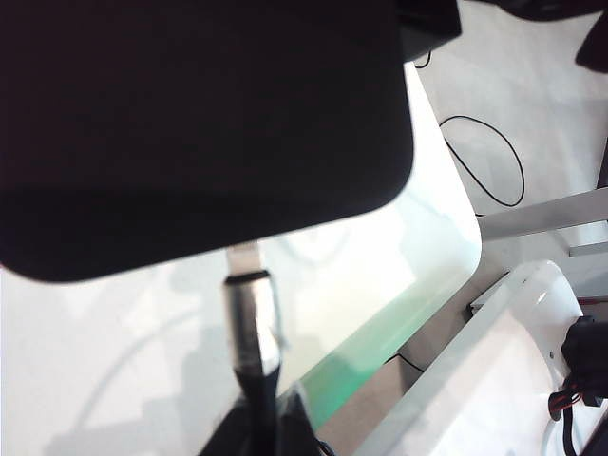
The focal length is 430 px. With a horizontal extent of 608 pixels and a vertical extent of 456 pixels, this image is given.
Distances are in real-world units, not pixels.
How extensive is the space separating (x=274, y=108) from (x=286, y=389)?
0.769ft

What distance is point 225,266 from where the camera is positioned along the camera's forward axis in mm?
263

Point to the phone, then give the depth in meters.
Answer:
(191, 124), 0.066 meters

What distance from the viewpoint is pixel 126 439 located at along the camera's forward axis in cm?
21.2

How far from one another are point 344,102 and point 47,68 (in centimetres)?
4.7

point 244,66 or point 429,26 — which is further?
point 429,26

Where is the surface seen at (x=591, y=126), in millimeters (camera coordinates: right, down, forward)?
(1569, -577, 2434)

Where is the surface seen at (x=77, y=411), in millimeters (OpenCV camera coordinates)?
(-109, 85, 202)

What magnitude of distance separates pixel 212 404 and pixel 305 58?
0.714ft

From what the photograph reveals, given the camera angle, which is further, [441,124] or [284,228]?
[441,124]

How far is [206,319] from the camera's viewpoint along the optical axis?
0.819ft

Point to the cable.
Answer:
(249,332)

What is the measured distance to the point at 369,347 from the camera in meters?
0.324

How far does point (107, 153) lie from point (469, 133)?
1698 mm

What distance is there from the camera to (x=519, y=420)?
0.966 feet

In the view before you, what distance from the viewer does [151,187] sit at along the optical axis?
0.065m

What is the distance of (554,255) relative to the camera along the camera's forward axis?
1.821m

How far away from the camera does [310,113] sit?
0.075 m

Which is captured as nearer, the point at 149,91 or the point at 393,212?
the point at 149,91
